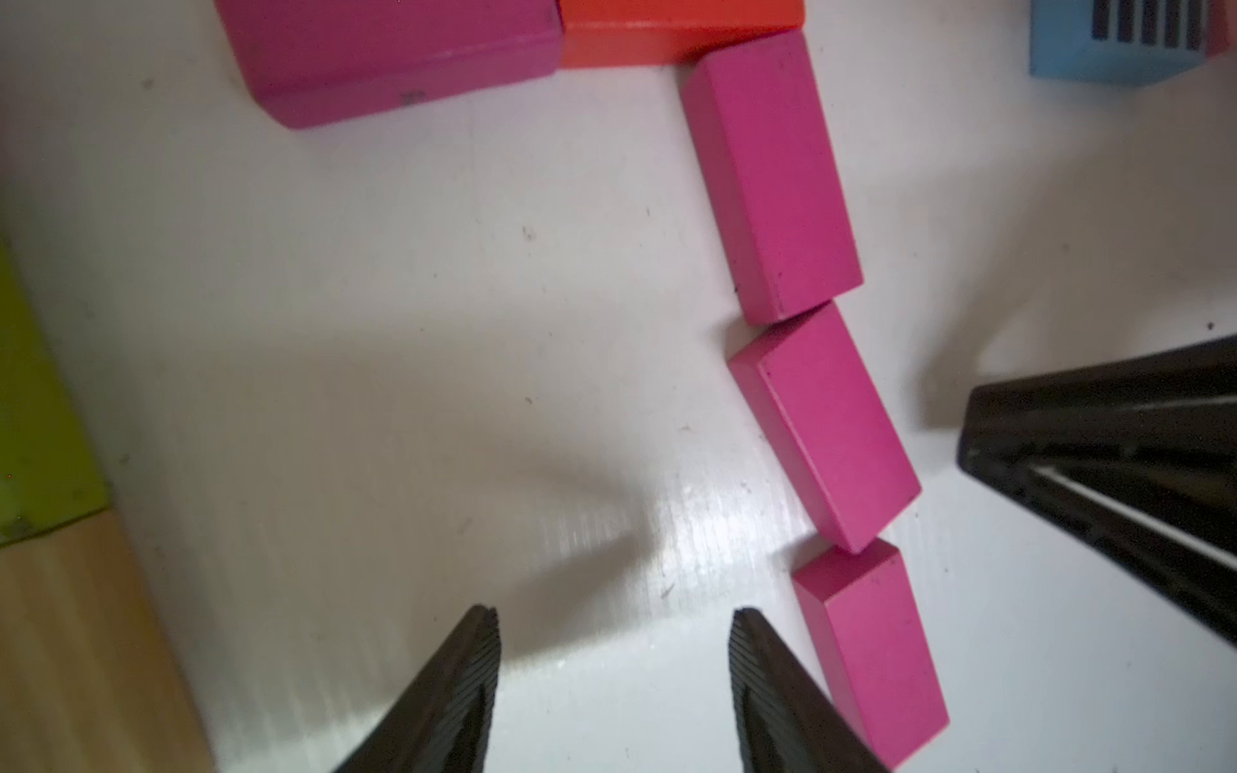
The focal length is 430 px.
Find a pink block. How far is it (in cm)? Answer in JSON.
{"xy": [749, 92], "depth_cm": 10.1}
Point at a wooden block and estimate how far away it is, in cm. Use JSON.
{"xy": [801, 374], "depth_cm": 11.1}
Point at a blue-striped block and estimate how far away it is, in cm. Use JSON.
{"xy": [1105, 41], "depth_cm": 12.6}
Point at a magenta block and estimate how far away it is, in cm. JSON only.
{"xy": [337, 60], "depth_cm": 8.2}
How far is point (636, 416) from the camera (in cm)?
11.3
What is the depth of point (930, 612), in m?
0.144
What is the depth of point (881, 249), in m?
0.126
